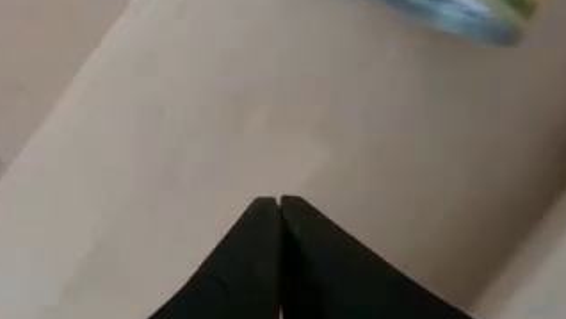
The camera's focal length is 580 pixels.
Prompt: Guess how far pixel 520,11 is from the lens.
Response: 14.7cm.

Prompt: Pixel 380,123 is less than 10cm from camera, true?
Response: No.

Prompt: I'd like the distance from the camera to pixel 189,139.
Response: 20.8cm.

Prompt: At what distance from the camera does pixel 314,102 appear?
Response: 20.7cm.

